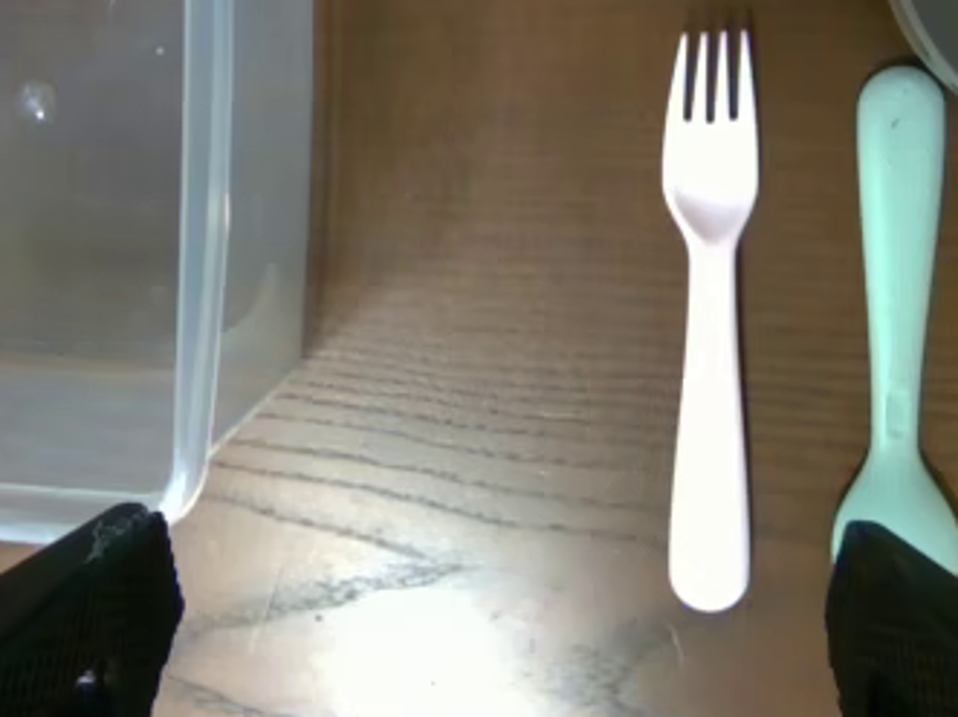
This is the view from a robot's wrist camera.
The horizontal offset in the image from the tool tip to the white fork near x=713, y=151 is 60 mm to the right.
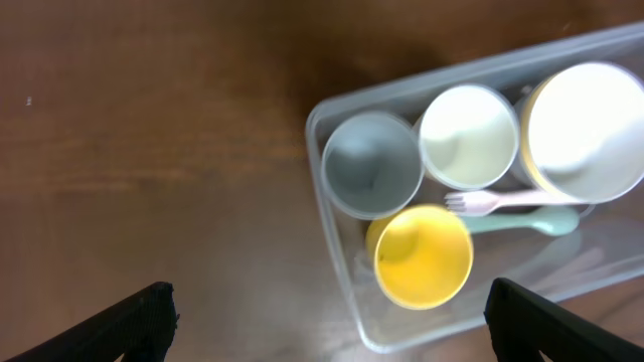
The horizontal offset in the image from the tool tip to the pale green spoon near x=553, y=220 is 241 mm to the right.
